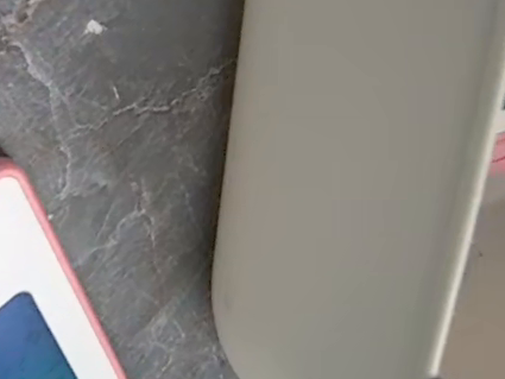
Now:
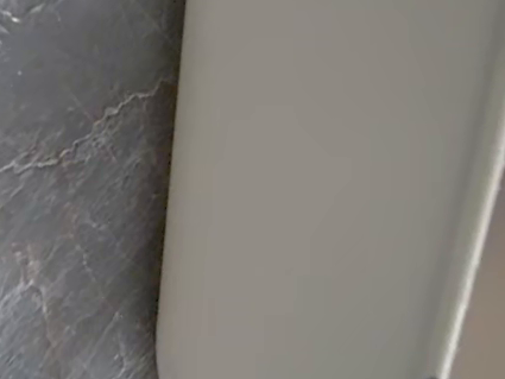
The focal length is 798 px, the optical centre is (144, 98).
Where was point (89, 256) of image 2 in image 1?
[192, 195]
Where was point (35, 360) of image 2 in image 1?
[143, 282]
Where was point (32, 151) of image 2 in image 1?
[150, 96]
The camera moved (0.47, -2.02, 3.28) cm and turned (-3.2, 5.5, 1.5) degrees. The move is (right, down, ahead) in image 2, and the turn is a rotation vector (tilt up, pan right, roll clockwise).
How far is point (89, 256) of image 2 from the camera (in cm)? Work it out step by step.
In image 1: (192, 195)
Lens distortion: small, but non-square pixels can throw off triangulation
Estimated depth: about 17.3 cm
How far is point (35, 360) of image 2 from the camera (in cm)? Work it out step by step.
In image 1: (143, 282)
Lens distortion: small, but non-square pixels can throw off triangulation
Estimated depth: about 17.0 cm
